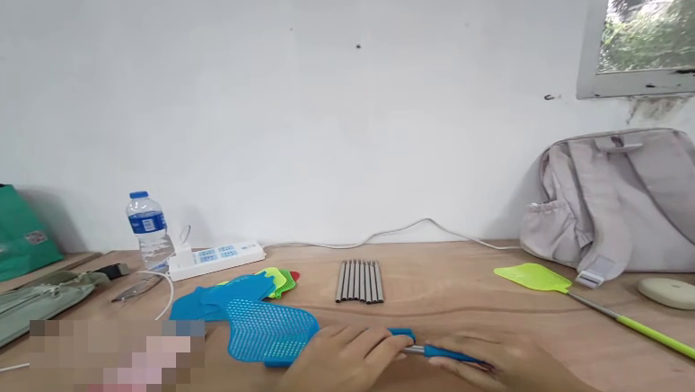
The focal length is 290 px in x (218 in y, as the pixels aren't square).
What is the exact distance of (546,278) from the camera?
1.742ft

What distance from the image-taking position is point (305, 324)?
289mm

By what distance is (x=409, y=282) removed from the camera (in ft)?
1.758

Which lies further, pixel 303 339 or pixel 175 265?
pixel 175 265

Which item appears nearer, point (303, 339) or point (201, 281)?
point (303, 339)

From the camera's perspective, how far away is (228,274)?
591 millimetres

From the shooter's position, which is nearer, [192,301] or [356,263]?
[192,301]

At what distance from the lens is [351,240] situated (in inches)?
28.58

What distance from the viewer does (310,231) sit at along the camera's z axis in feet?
2.358

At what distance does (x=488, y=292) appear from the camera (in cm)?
49.0

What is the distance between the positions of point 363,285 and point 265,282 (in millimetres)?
181

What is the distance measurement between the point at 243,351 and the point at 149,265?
502mm

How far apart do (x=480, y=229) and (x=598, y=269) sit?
0.255 metres

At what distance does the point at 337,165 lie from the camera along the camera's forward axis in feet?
2.113

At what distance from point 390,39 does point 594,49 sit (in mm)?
459

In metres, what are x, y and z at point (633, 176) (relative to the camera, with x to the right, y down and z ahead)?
(0.587, -0.052, 0.592)

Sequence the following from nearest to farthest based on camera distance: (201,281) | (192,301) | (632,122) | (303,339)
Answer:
(303,339) → (192,301) → (201,281) → (632,122)

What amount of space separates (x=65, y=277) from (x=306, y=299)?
54.9 centimetres

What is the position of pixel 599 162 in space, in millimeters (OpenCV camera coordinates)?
(530, -94, 607)

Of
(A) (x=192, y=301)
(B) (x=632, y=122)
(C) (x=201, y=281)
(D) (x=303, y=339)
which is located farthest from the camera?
(B) (x=632, y=122)

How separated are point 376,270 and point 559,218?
0.387m

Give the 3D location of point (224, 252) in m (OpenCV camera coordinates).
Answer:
(-0.288, 0.176, 0.669)

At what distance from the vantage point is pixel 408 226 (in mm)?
717
